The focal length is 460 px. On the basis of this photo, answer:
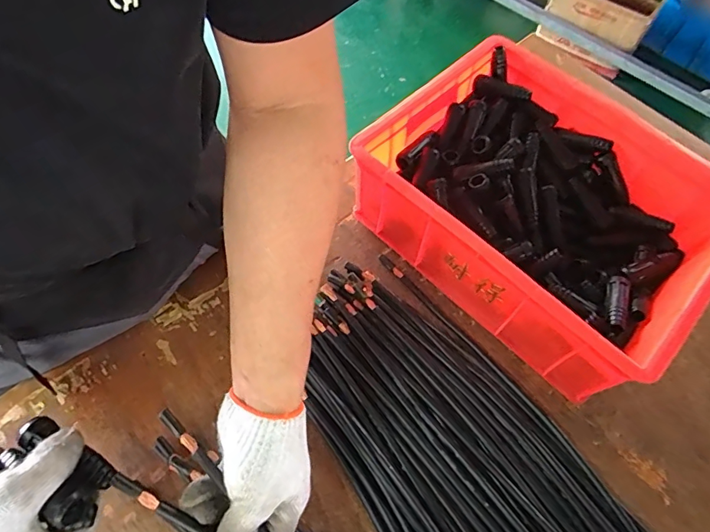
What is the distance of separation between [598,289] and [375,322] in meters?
0.270

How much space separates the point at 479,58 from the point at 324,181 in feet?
1.347

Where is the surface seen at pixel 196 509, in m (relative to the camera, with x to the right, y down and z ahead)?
(-0.128, 0.197, 0.374)

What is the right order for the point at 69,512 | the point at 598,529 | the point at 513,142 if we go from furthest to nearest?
the point at 513,142 > the point at 598,529 > the point at 69,512

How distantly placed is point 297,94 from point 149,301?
30.4 cm

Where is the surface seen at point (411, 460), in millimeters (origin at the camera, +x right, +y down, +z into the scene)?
(62, 214, 507)

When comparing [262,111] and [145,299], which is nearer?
[262,111]

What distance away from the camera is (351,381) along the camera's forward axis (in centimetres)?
54.5

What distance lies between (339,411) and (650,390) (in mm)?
383

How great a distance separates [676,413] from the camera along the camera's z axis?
1.807ft

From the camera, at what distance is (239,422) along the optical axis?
36.2cm

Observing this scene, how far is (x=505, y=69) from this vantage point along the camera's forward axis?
2.102 feet

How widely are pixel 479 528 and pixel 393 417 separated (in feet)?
0.461

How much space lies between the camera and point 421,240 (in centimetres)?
57.4

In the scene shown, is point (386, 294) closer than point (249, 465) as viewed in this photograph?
No

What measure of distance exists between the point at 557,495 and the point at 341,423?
0.245 meters

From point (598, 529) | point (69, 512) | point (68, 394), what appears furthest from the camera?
point (68, 394)

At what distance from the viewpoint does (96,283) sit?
42.9 centimetres

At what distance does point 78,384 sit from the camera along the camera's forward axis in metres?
0.549

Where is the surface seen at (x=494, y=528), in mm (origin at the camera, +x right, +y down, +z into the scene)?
(145, 272, 477)

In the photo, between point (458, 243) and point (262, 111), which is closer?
point (262, 111)

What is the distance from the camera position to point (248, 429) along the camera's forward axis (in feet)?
1.166

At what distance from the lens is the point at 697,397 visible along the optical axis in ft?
1.840
